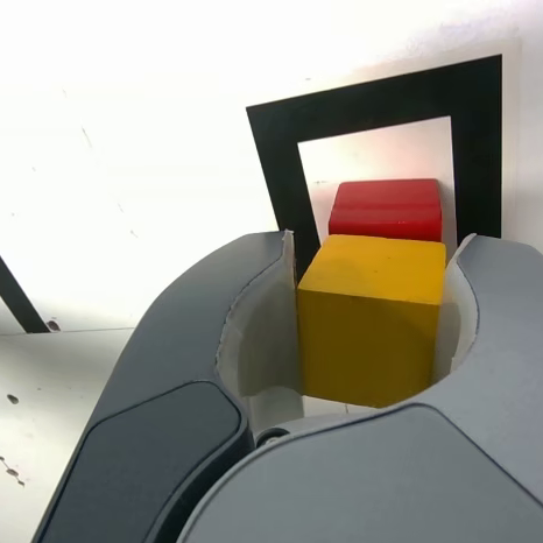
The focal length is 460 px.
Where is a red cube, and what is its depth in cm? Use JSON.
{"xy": [372, 207], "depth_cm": 16.6}
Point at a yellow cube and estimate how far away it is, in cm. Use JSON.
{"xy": [378, 340], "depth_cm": 11.9}
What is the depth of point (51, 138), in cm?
21.3
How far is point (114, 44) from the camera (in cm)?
18.4
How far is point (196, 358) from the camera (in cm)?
8.0
